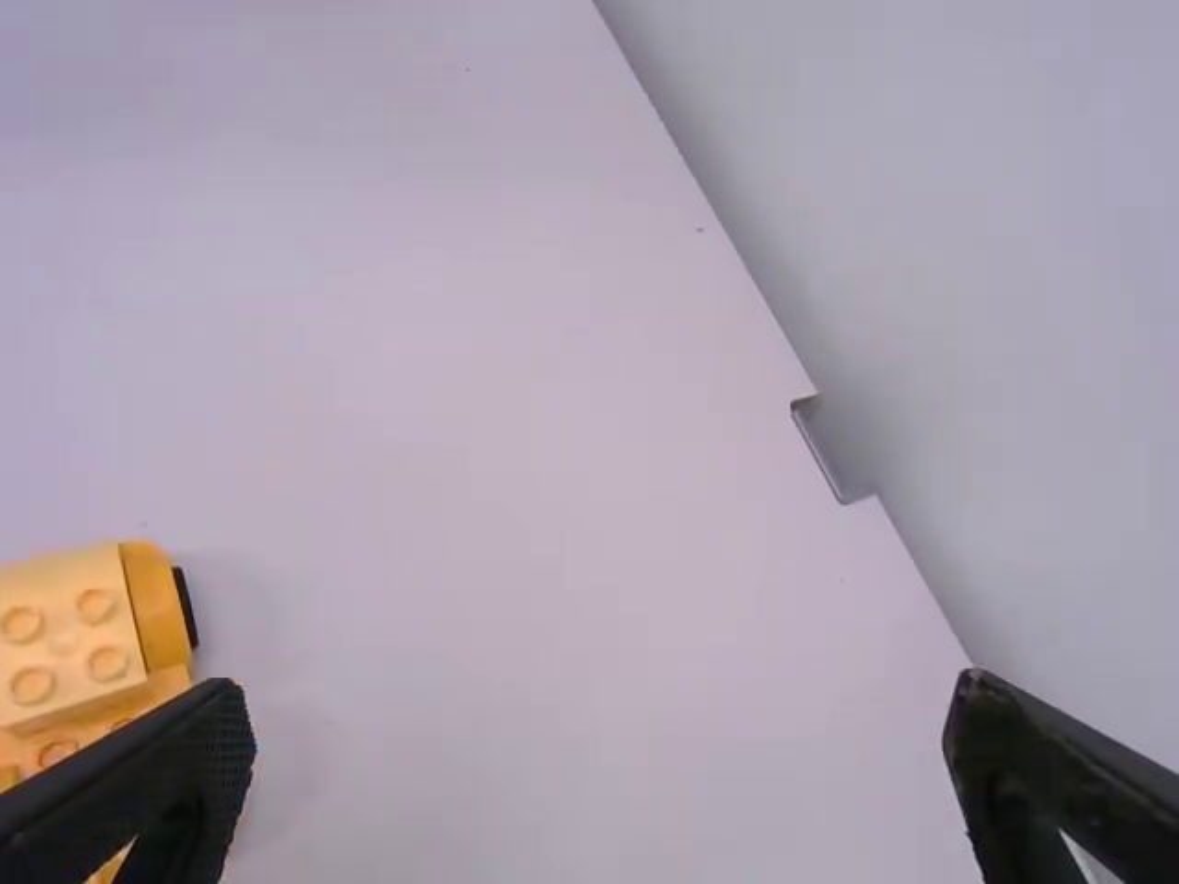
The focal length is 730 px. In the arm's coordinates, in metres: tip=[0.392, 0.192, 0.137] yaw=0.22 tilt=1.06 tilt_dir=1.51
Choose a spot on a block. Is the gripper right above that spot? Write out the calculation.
Block: pixel (70, 652)
Going straight down, the gripper lands at: (363, 814)
Gap right in the picture ≈ -0.086 m
Gap up in the picture ≈ 0.033 m
Picture right, in the arm's axes = (cos(yaw), sin(yaw)) = (cos(0.22), sin(0.22)) = (0.976, 0.218)
Picture up, in the arm's axes = (-sin(yaw), cos(yaw)) = (-0.218, 0.976)
Move = gap right × picture right + gap up × picture up = -0.086 × (0.976, 0.218) + 0.033 × (-0.218, 0.976) = (-0.091, 0.013) m
Goal = tip + move = (0.392, 0.192) + (-0.091, 0.013) = (0.301, 0.205) m
Length of the move = √((-0.091)² + 0.013²) = 0.092 m
Lined up (within 0.02 m)? 0.092 ≥ 0.02, so no
